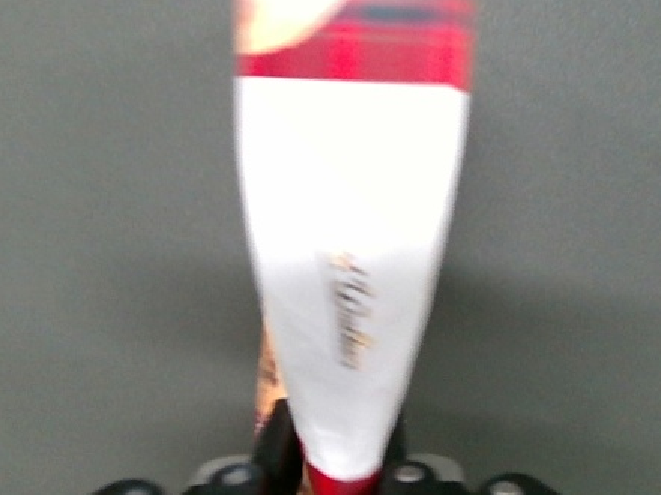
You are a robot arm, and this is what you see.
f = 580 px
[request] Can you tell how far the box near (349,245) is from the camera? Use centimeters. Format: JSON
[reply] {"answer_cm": 10.0}
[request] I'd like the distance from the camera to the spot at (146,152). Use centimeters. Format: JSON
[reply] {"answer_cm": 19.3}
